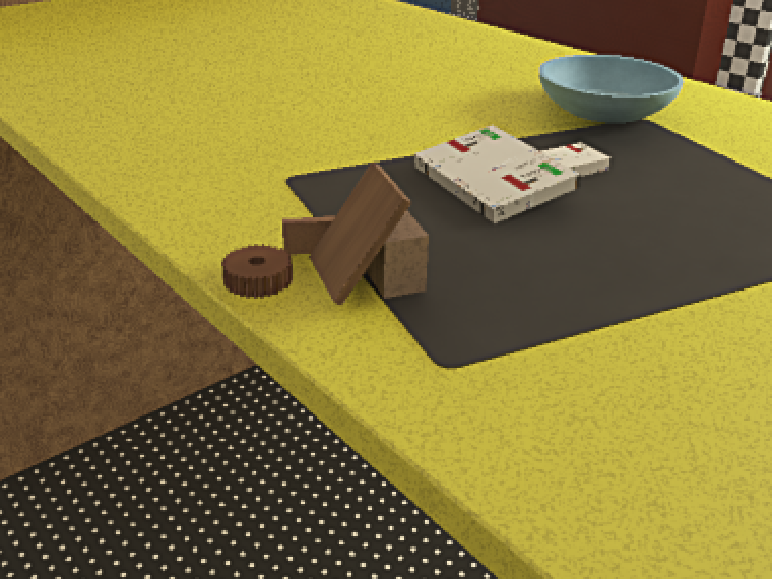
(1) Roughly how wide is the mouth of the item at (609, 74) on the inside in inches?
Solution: around 5.8in
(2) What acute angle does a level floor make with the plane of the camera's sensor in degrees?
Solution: around 58 deg
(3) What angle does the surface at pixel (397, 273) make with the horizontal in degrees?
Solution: around 90 deg
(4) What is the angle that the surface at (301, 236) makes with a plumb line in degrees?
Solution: around 0 deg
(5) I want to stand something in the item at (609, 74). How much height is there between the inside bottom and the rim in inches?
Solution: around 1.4in
